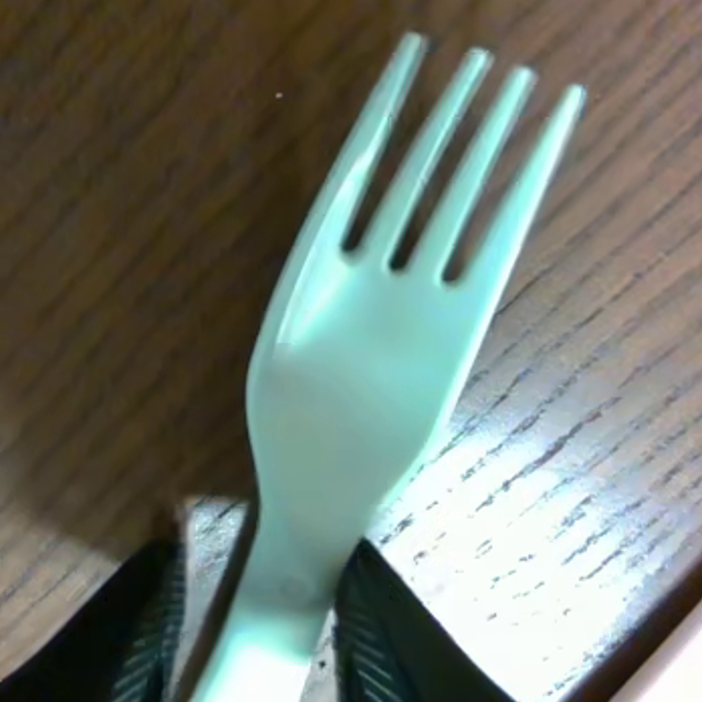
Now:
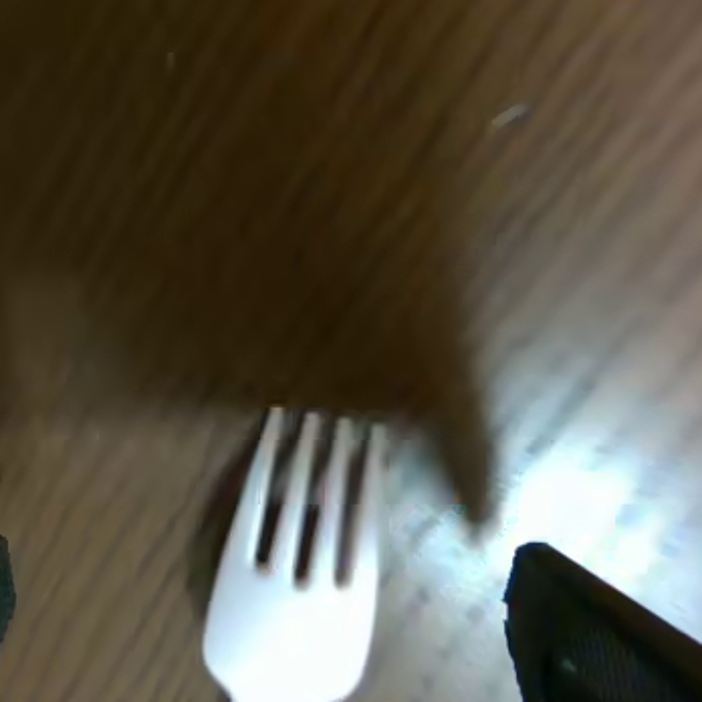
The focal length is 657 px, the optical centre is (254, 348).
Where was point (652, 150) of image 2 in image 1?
out of view
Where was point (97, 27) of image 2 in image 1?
out of view
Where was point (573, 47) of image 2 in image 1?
out of view
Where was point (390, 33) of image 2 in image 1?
out of view
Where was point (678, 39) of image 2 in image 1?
out of view
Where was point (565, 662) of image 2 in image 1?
on the gripper
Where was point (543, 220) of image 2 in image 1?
out of view
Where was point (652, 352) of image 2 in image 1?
out of view
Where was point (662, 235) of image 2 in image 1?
out of view
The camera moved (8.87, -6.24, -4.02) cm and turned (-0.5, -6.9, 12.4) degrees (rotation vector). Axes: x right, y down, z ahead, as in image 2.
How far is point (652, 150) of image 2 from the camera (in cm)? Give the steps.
Same point in image 1: out of view, so can't triangulate
Depth by eye ≈ 8.1 cm
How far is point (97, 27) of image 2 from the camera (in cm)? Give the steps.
Same point in image 1: out of view, so can't triangulate
Depth by eye ≈ 8.1 cm
